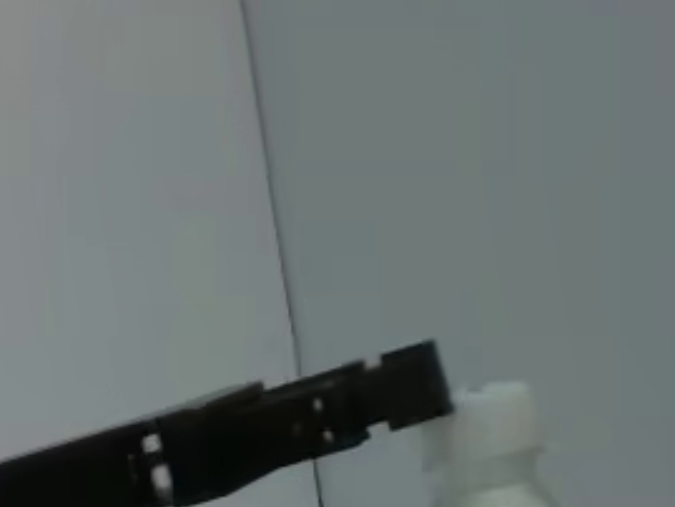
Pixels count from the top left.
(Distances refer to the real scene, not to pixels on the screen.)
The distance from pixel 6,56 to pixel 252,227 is 184mm.
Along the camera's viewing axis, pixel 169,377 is 919mm out.
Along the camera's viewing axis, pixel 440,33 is 799mm out.
